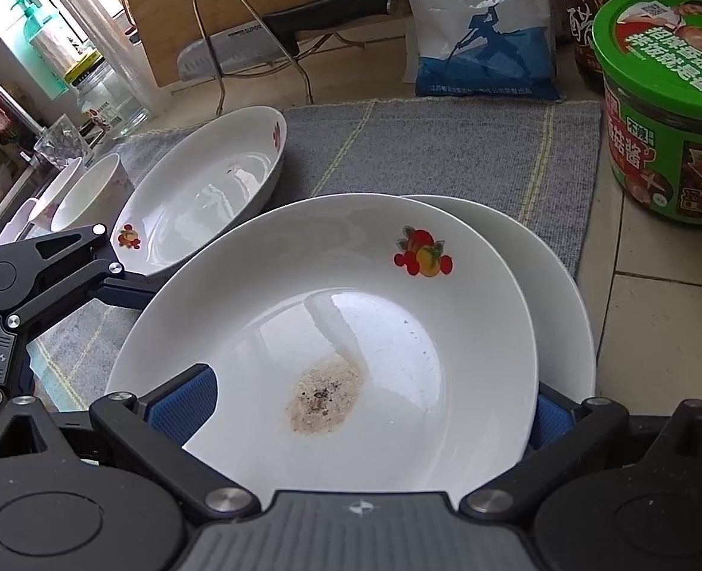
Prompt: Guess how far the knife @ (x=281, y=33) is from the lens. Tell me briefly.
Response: I'd estimate 349 millimeters.

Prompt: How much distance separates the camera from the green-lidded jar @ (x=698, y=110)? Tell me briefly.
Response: Somewhere near 114 millimeters.

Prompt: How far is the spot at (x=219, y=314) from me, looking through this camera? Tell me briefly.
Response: Somewhere near 196 millimeters.

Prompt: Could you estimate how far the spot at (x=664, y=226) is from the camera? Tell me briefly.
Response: The depth is 172 millimeters.

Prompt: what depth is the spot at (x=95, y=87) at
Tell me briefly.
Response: Somewhere near 563 millimeters.

